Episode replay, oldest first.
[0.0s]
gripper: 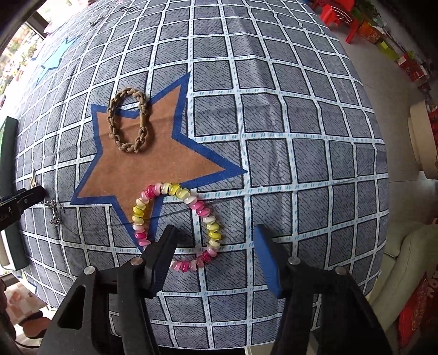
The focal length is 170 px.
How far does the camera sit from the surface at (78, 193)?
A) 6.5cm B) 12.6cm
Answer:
B) 12.6cm
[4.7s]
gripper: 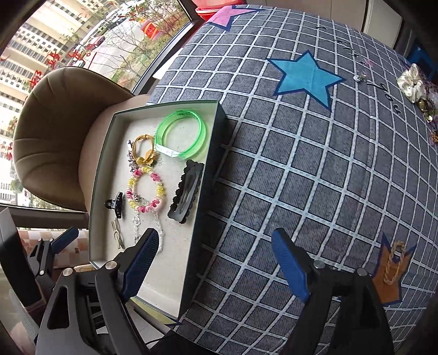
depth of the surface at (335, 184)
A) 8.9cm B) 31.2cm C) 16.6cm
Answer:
C) 16.6cm
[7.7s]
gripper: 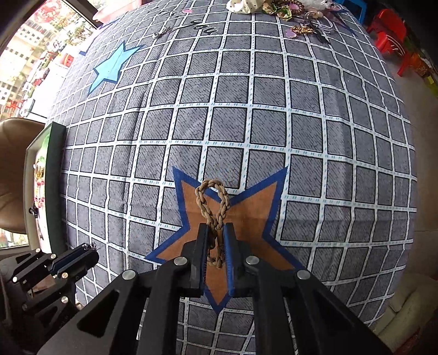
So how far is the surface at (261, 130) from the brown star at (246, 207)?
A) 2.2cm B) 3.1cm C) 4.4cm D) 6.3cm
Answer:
D) 6.3cm
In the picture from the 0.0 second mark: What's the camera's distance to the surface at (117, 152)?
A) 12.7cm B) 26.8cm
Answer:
A) 12.7cm
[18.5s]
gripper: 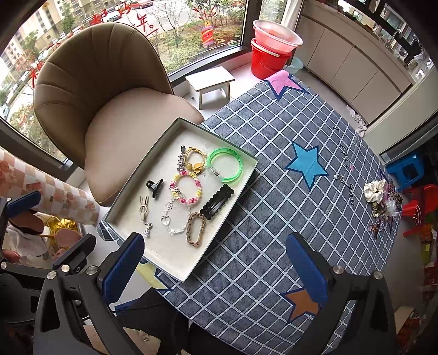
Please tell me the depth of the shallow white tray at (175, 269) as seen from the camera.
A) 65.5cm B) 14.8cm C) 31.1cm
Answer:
C) 31.1cm
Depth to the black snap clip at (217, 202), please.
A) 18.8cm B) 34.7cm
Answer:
B) 34.7cm
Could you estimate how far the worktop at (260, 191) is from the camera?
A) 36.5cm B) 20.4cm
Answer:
A) 36.5cm
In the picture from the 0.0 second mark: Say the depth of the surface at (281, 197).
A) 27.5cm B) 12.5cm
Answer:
B) 12.5cm
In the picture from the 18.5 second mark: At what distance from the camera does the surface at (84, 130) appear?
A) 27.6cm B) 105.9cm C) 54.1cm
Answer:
C) 54.1cm
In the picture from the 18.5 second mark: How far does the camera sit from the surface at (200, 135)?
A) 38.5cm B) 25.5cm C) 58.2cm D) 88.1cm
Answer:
A) 38.5cm
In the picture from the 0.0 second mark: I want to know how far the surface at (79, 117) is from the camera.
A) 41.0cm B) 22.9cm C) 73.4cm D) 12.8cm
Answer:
D) 12.8cm
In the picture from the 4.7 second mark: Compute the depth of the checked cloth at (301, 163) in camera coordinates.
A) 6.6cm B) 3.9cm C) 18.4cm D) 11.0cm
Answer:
C) 18.4cm
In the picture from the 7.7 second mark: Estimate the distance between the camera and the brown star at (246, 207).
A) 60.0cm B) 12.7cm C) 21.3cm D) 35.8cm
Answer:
B) 12.7cm
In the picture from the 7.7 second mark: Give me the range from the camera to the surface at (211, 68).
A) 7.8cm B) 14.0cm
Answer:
B) 14.0cm
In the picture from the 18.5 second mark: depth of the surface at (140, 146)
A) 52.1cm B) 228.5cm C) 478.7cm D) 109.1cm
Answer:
A) 52.1cm
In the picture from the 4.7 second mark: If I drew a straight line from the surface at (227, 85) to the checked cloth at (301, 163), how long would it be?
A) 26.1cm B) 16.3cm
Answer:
B) 16.3cm
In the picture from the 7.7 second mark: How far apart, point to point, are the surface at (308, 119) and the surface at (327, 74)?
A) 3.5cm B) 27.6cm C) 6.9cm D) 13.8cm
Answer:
C) 6.9cm
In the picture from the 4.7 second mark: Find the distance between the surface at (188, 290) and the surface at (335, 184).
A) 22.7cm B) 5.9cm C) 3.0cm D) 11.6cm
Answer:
A) 22.7cm
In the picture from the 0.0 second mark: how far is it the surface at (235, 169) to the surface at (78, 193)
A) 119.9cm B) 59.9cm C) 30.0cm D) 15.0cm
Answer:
D) 15.0cm
